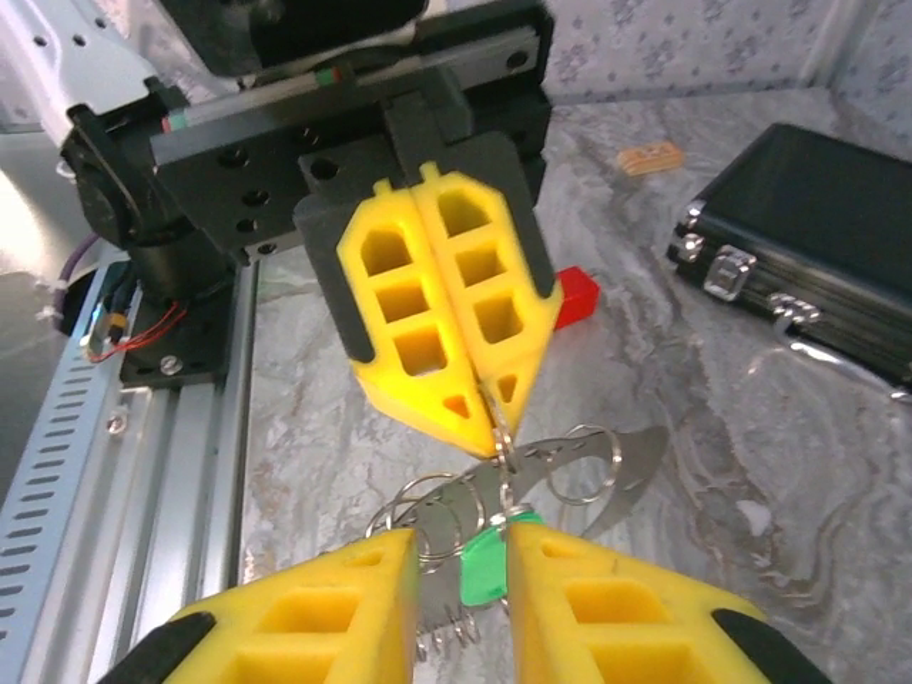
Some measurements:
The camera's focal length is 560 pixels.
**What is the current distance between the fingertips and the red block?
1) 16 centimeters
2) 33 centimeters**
2) 33 centimeters

